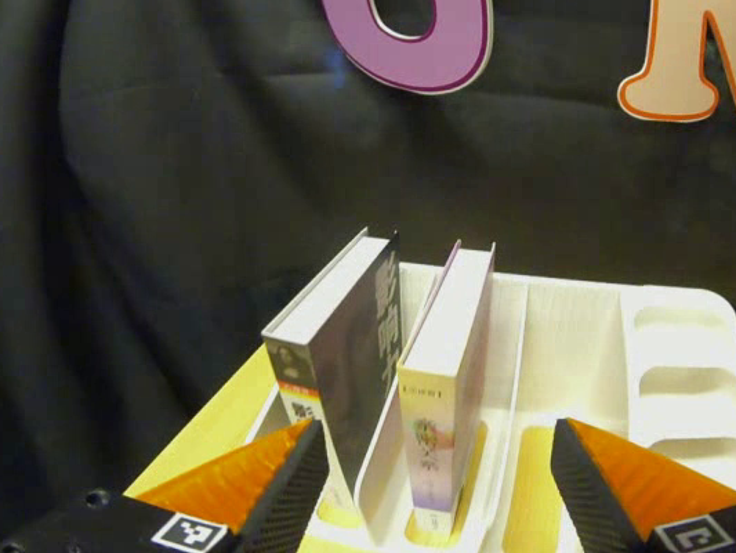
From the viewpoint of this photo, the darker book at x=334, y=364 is 25.3 cm away.
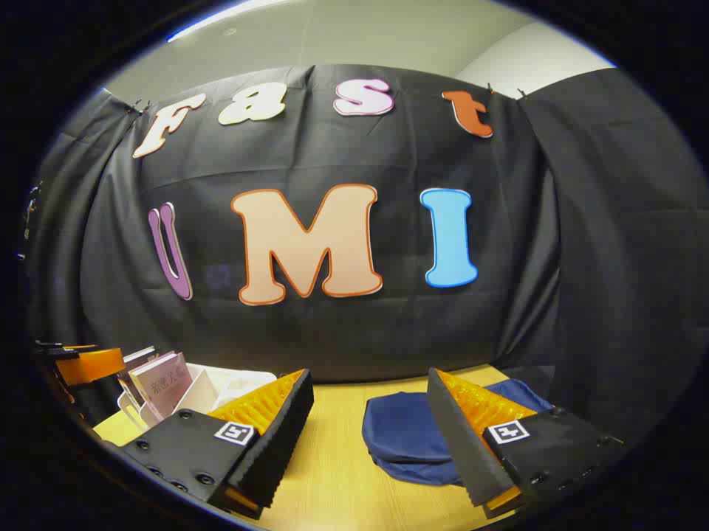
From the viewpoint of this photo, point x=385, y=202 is 58.1 cm away.
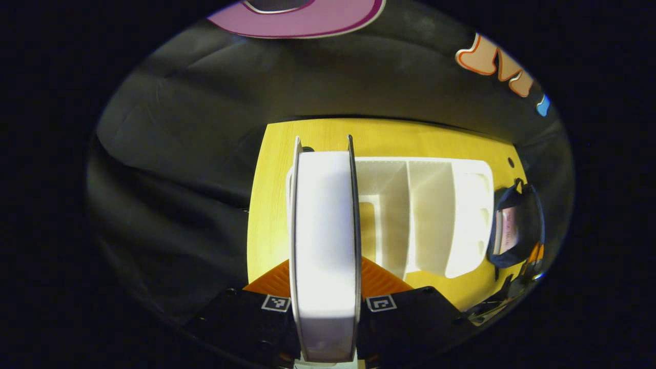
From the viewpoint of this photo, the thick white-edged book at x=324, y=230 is 8.3 cm away.
